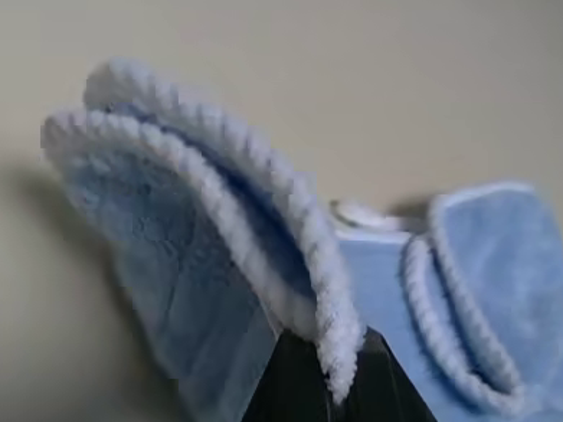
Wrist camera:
[request] Camera distance of the white hem at (305,287)? Report lengths in cm. Reply in plain English.
[reply] 11.2cm from the camera.
[request] Camera distance of the point at (285,231)? Report lengths in cm. Reply in plain English.
[reply] 11.7cm from the camera.
[request] Camera distance of the point at (43,232)? Report lengths in cm. Reply in plain English.
[reply] 18.8cm from the camera.
[request] Camera distance of the point at (107,324)? Report lengths in cm. Reply in plain English.
[reply] 18.6cm from the camera.
[request] Camera distance of the point at (98,262)? Report lengths in cm. Reply in plain English.
[reply] 19.4cm from the camera.
[request] Camera distance of the point at (193,123)? Report lengths in cm. Reply in plain English.
[reply] 12.0cm from the camera.
